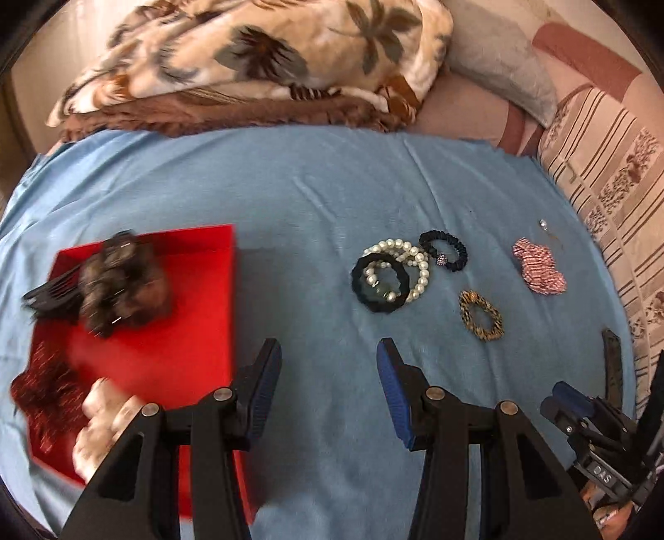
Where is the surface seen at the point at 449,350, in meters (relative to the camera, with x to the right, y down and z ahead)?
(0.111, 0.066, 0.213)

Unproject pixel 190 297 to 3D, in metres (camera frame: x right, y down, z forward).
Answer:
(-0.123, 0.016, 0.203)

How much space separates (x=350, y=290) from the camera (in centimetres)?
23.3

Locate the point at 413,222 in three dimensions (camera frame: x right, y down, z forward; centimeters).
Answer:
(9.8, -6.7, 28.7)

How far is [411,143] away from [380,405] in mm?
412

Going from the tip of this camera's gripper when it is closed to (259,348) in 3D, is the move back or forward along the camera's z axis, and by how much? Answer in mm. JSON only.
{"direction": "forward", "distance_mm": 64}

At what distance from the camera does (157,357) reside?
17.1cm

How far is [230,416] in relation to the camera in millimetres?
68

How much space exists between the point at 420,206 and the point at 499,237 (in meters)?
0.126

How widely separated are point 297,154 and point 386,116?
0.203 m

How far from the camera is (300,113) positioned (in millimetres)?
366

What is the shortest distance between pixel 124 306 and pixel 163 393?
7.5 centimetres

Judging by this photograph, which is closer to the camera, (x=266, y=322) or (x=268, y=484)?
(x=268, y=484)

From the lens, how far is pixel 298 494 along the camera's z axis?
0.448 feet

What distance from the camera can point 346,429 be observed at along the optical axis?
170mm

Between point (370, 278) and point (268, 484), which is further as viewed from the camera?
point (370, 278)

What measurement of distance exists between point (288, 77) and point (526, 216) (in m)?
0.450

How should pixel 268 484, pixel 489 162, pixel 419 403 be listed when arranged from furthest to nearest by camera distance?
1. pixel 489 162
2. pixel 268 484
3. pixel 419 403

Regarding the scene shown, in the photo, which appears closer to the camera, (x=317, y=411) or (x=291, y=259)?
(x=317, y=411)

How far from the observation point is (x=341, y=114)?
38.2 centimetres

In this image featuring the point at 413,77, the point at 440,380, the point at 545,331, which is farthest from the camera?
the point at 413,77

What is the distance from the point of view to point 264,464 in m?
0.147

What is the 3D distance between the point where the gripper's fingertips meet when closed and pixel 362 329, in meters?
0.090

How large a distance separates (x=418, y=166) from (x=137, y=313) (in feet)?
1.310

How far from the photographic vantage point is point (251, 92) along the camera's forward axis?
0.316 metres

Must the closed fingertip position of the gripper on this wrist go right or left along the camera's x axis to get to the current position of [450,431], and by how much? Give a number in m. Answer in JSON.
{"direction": "right", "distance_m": 0.036}

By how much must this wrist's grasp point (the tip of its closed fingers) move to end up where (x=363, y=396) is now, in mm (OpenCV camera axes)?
(27, 57, 55)
